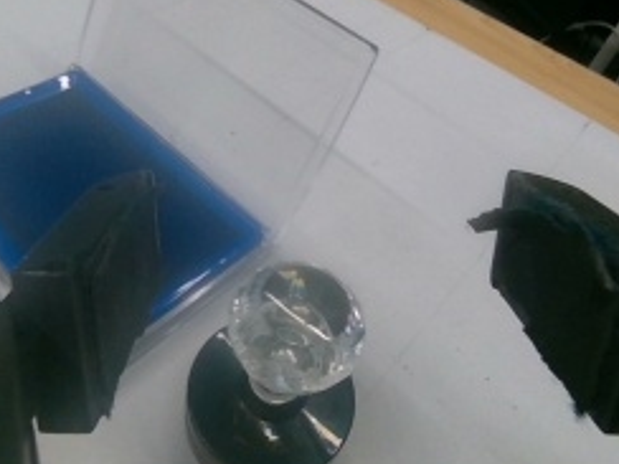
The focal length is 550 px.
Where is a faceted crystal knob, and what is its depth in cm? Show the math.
Pixel: (298, 328)
Endpoints: (267, 270), (326, 388)
Size in pixels = sqrt((326 - 267)^2 + (388 - 270)^2) = 132 px
Physical size: about 3.2 cm
Distance from the camera = focal length * physical size / size in pixels = 550 * 3.2 / 132 = 13.3 cm
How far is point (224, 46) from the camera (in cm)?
22.6
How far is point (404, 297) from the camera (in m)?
0.230
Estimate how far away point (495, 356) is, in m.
0.218
